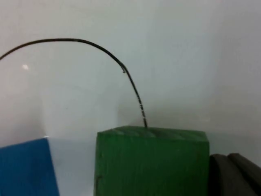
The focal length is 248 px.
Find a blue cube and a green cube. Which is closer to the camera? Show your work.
Blue cube: at (24, 169), depth ~ 14.4 cm
Green cube: at (151, 164), depth ~ 10.7 cm
Compare the depths: 10.7 < 14.4
Closer: green cube
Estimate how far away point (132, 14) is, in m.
0.161
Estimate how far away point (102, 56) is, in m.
0.165
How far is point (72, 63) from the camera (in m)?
0.171
